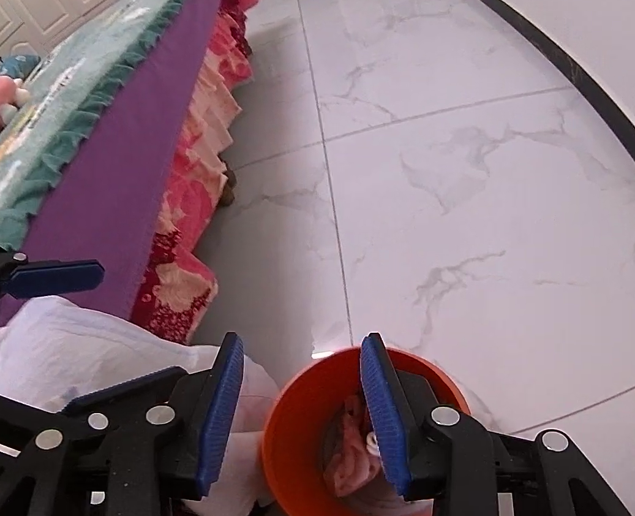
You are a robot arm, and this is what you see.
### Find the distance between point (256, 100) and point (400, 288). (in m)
0.845 meters

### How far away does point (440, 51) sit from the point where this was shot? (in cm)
105.7 centimeters

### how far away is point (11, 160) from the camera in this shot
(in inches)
16.1 inches

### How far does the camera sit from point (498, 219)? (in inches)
28.0 inches

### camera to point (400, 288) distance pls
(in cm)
70.6 centimeters

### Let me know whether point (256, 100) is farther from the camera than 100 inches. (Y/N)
N

